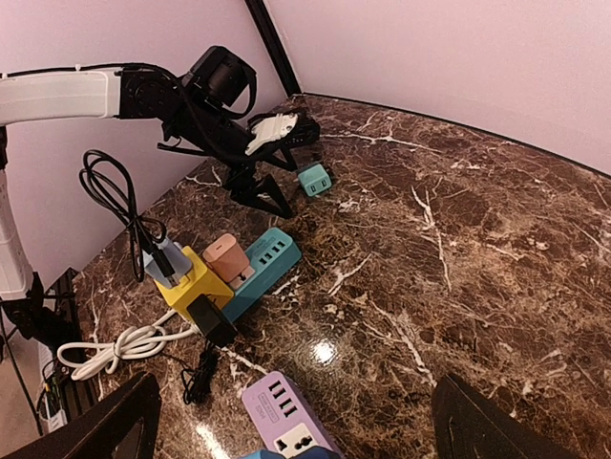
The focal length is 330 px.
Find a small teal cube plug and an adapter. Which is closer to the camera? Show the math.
Small teal cube plug: pixel (315, 181), depth ≈ 48.4 cm
Adapter: pixel (289, 427), depth ≈ 25.3 cm
Depths: 25.3 < 48.4
Answer: adapter
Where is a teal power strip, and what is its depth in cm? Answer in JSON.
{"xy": [274, 252], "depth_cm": 40.2}
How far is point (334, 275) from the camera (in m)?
0.385
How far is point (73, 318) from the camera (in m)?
0.507
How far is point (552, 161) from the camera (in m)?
0.366
